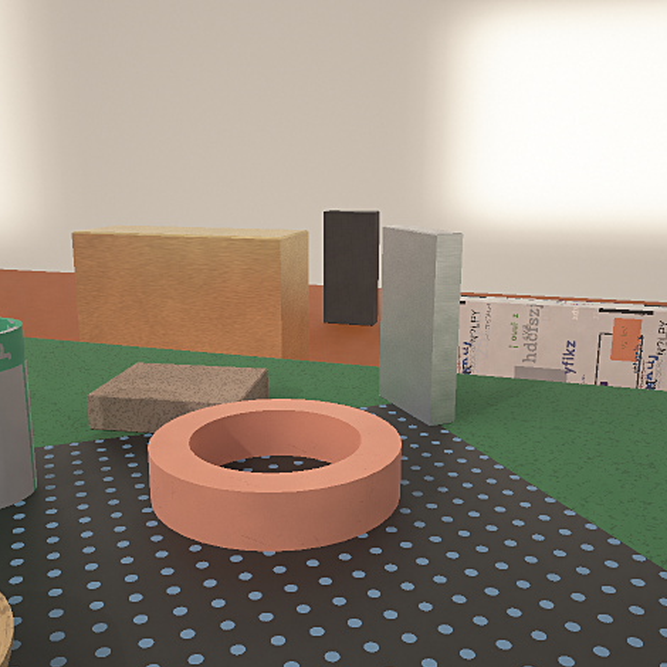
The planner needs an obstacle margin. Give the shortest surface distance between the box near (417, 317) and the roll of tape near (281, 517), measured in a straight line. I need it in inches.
2.3 in
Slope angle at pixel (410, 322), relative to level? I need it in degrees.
90°
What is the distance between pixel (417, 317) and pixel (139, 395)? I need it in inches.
6.2 in
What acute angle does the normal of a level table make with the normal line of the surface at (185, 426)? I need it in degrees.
0°
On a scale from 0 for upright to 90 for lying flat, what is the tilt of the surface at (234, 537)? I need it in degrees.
0°
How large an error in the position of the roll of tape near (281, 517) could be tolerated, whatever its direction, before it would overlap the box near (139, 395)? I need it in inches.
0.3 in
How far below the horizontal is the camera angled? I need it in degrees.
13°
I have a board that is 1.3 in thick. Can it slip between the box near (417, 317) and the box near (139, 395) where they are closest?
yes
